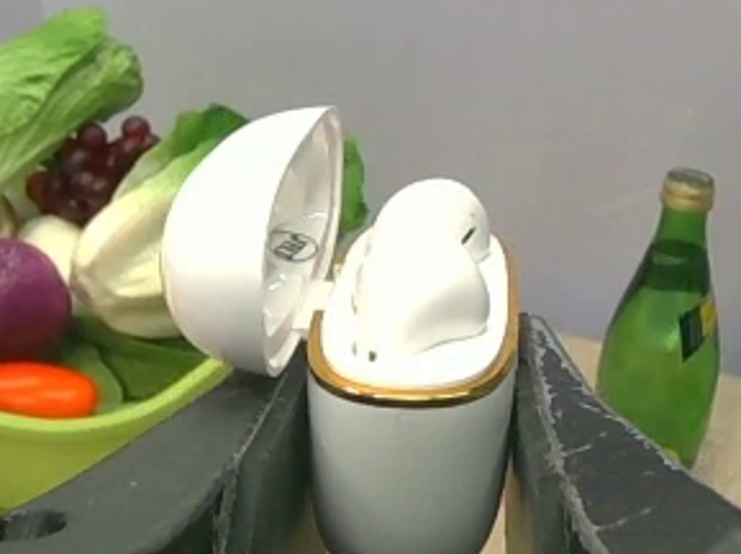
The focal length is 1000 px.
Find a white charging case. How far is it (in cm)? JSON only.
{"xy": [411, 414], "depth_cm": 9.9}
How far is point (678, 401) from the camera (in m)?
0.552
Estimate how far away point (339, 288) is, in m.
0.112
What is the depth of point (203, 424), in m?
0.100
